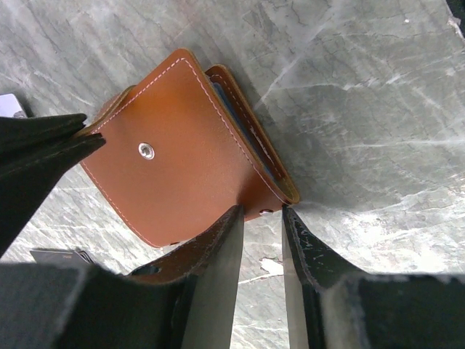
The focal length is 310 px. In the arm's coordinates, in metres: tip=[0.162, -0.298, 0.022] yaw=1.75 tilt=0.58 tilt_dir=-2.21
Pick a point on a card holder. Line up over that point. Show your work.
Card holder: at (187, 163)
Where the gripper would land: (262, 213)
Error right in the image ≈ -0.037 m
Error up in the image ≈ 0.022 m
Image right, in the arm's axes = (cos(yaw), sin(yaw)) = (cos(1.75), sin(1.75)) = (-0.178, 0.984)
Image up, in the arm's axes = (-sin(yaw), cos(yaw)) = (-0.984, -0.178)
Move = error right · image right + error up · image up = -0.037 · (-0.178, 0.984) + 0.022 · (-0.984, -0.178) = (-0.015, -0.040) m
Target = tip + move = (0.162, -0.298) + (-0.015, -0.040) = (0.147, -0.338) m
Length of the move = √((-0.015)² + (-0.040)²) = 0.043 m
Lined up before moving (within 0.02 m)? 0.043 ≥ 0.02, so no
